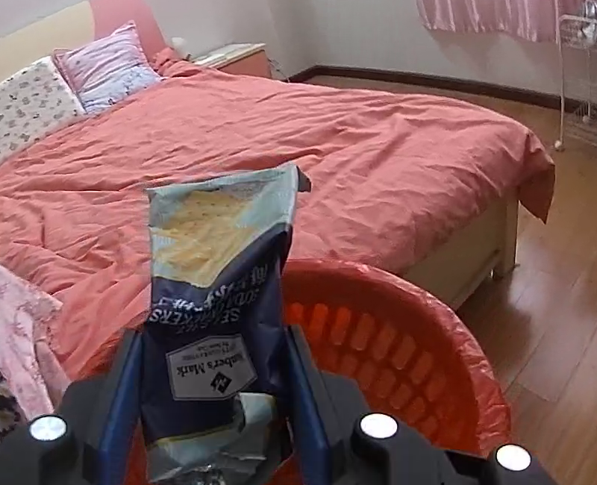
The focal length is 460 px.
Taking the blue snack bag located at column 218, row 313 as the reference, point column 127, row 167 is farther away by 120.9 centimetres.
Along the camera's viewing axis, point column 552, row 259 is 125.6 centimetres out.
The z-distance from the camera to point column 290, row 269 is 33.0 centimetres.
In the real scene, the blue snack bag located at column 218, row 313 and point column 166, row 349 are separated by 1.6 centimetres, point to point.
